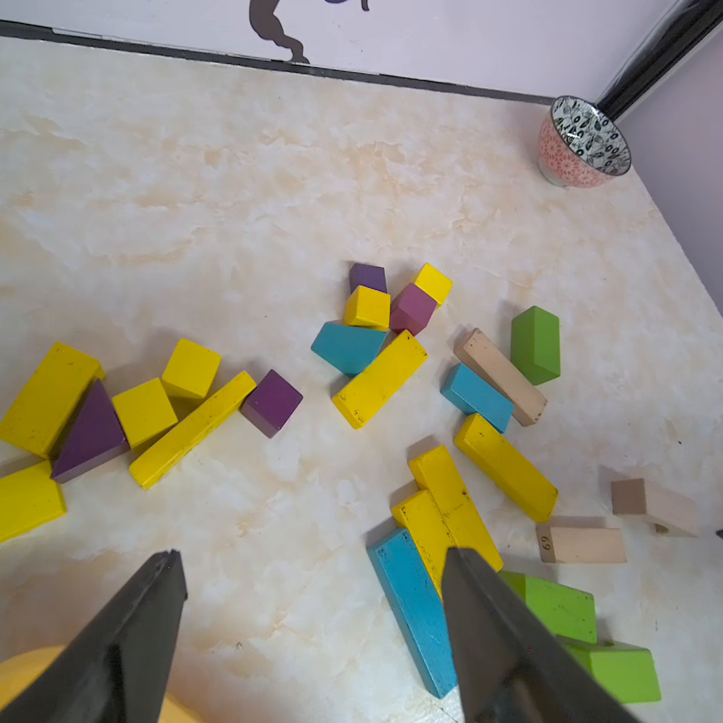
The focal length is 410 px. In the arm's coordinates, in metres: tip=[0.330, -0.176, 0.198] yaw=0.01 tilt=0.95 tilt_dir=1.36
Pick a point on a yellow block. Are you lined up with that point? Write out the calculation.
Yellow block: pixel (6, 508)
Spot straight below the gripper: (224, 561)
Error right in the image ≈ -0.121 m
Error up in the image ≈ 0.026 m
Image right, in the arm's axes = (cos(yaw), sin(yaw)) = (cos(0.01), sin(0.01)) = (1.000, 0.010)
Image up, in the arm's axes = (-sin(yaw), cos(yaw)) = (-0.010, 1.000)
Move = error right × image right + error up × image up = -0.121 × (1.000, 0.010) + 0.026 × (-0.010, 1.000) = (-0.121, 0.025) m
New position = tip + move = (0.330, -0.176) + (-0.121, 0.025) = (0.209, -0.151) m
Length of the move = √((-0.121)² + 0.025²) = 0.124 m
Lined up (within 0.02 m)? 0.124 ≥ 0.02, so no
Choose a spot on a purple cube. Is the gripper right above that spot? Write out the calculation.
Purple cube: pixel (271, 402)
Spot straight below the gripper: (224, 561)
Error right in the image ≈ 0.020 m
Error up in the image ≈ 0.091 m
Image right, in the arm's axes = (cos(yaw), sin(yaw)) = (cos(0.01), sin(0.01)) = (1.000, 0.010)
Image up, in the arm's axes = (-sin(yaw), cos(yaw)) = (-0.010, 1.000)
Move = error right × image right + error up × image up = 0.020 × (1.000, 0.010) + 0.091 × (-0.010, 1.000) = (0.019, 0.091) m
New position = tip + move = (0.330, -0.176) + (0.019, 0.091) = (0.349, -0.085) m
Length of the move = √(0.019² + 0.091²) = 0.093 m
Lined up (within 0.02 m)? 0.093 ≥ 0.02, so no
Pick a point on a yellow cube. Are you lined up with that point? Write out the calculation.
Yellow cube: pixel (191, 370)
Spot straight below the gripper: (224, 561)
Error right in the image ≈ -0.034 m
Error up in the image ≈ 0.105 m
Image right, in the arm's axes = (cos(yaw), sin(yaw)) = (cos(0.01), sin(0.01)) = (1.000, 0.010)
Image up, in the arm's axes = (-sin(yaw), cos(yaw)) = (-0.010, 1.000)
Move = error right × image right + error up × image up = -0.034 × (1.000, 0.010) + 0.105 × (-0.010, 1.000) = (-0.035, 0.105) m
New position = tip + move = (0.330, -0.176) + (-0.035, 0.105) = (0.295, -0.071) m
Length of the move = √((-0.035)² + 0.105²) = 0.111 m
Lined up (within 0.02 m)? 0.111 ≥ 0.02, so no
